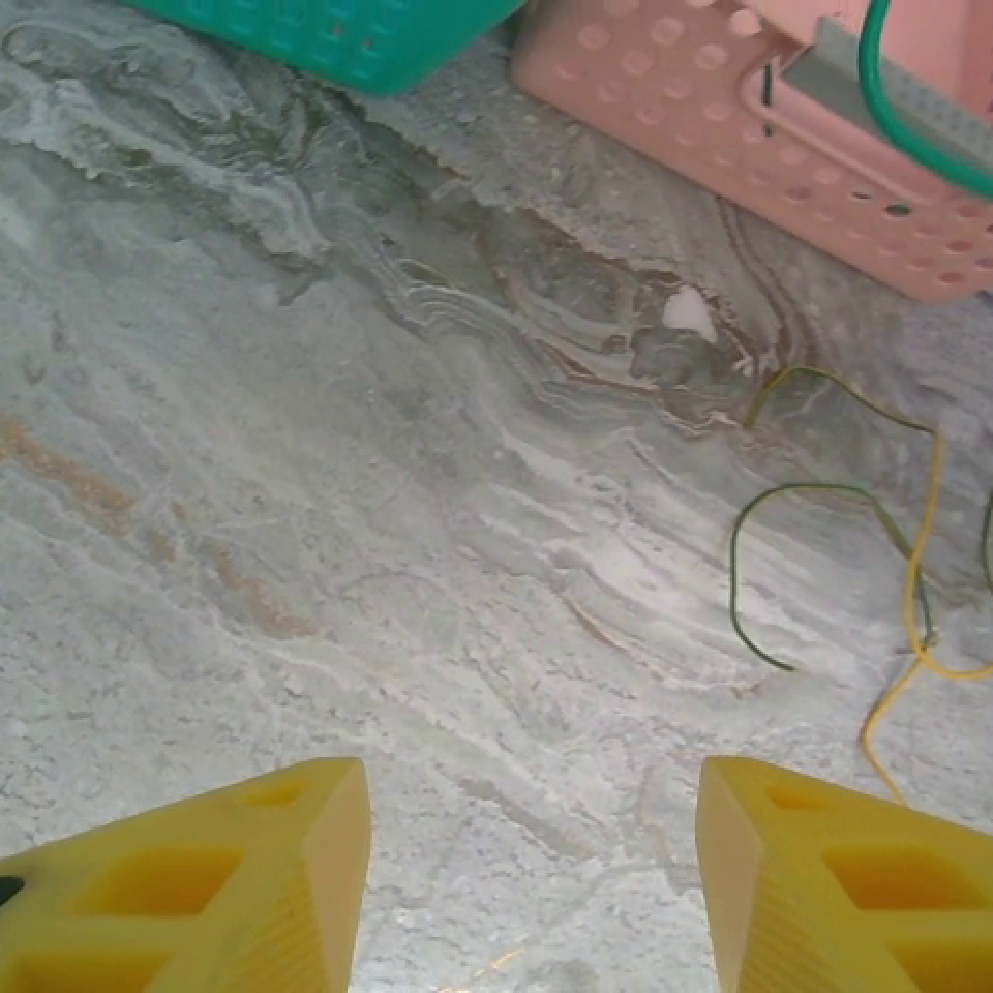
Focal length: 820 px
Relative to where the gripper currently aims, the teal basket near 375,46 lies 4.0 centimeters to the left and 8.7 centimeters up.
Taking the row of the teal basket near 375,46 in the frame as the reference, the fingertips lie below it.
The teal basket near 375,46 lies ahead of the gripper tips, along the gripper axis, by 16.6 centimeters.
